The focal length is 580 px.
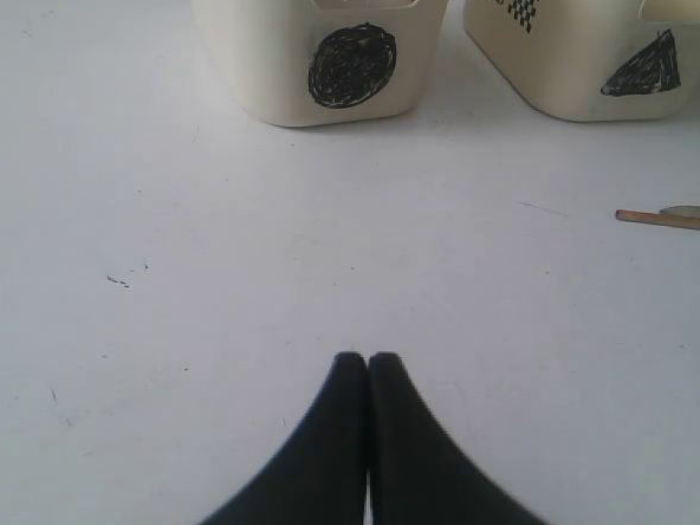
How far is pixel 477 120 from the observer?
0.544 meters

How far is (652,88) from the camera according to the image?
1.763 ft

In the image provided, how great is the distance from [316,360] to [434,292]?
0.092 meters

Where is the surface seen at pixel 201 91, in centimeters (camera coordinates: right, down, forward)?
(-13.1, -15.2, 51.4)

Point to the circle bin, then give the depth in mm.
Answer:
[267, 53], 447 mm

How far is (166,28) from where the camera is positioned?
598 millimetres

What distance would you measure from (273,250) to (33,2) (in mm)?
448

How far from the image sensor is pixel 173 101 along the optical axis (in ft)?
1.633

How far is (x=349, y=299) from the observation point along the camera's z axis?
34.8 centimetres

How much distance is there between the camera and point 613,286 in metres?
0.384

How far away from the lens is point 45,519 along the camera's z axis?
0.774 feet

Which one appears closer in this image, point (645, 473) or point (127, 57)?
point (645, 473)

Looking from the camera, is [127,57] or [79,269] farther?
[127,57]

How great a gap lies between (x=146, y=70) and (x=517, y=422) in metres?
0.442

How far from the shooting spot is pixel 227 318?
0.326 m

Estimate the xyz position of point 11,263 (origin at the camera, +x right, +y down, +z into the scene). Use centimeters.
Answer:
(-19.3, 0.0, 33.8)

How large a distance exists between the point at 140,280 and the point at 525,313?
0.753 ft

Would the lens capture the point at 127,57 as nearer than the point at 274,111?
No
